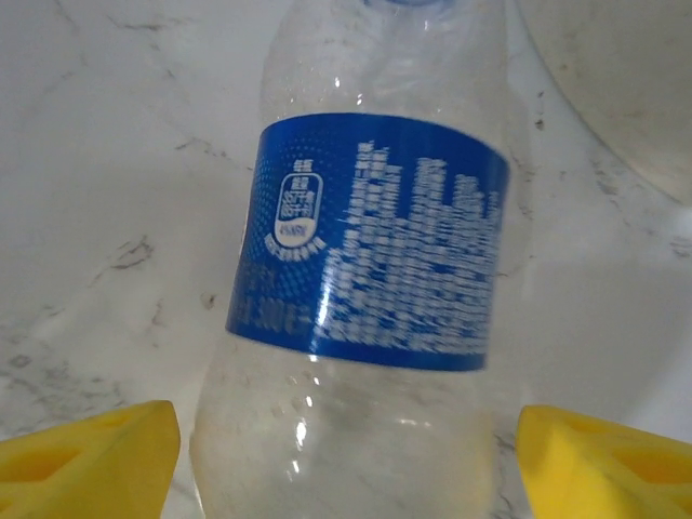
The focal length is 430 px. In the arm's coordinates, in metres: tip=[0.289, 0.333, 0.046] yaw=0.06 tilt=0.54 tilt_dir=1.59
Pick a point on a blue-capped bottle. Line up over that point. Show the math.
Blue-capped bottle: pixel (342, 410)
Where the gripper would land: (346, 397)
Error right in the picture ≈ -0.001 m
Error up in the picture ≈ -0.004 m
Picture right, in the arm's axes = (cos(yaw), sin(yaw)) = (cos(0.06), sin(0.06)) = (0.998, 0.060)
Picture up, in the arm's axes = (-sin(yaw), cos(yaw)) = (-0.060, 0.998)
Move = error right * picture right + error up * picture up = -0.001 * (0.998, 0.060) + (-0.004) * (-0.060, 0.998) = (-0.001, -0.004) m
Target = tip + move = (0.289, 0.333) + (-0.001, -0.004) = (0.288, 0.329) m
Length of the move = sqrt((-0.001)^2 + (-0.004)^2) = 0.004 m
Already lined up (within 0.02 m)? 0.004 < 0.02, so yes
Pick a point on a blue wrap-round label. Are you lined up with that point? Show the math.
Blue wrap-round label: pixel (369, 256)
Where the gripper would land: (346, 397)
Error right in the picture ≈ 0.003 m
Error up in the picture ≈ 0.035 m
Picture right, in the arm's axes = (cos(yaw), sin(yaw)) = (cos(0.06), sin(0.06)) = (0.998, 0.060)
Picture up, in the arm's axes = (-sin(yaw), cos(yaw)) = (-0.060, 0.998)
Move = error right * picture right + error up * picture up = 0.003 * (0.998, 0.060) + 0.035 * (-0.060, 0.998) = (0.001, 0.035) m
Target = tip + move = (0.289, 0.333) + (0.001, 0.035) = (0.290, 0.368) m
Length of the move = sqrt(0.001^2 + 0.035^2) = 0.035 m
Lined up (within 0.02 m)? 0.035 >= 0.02, so no
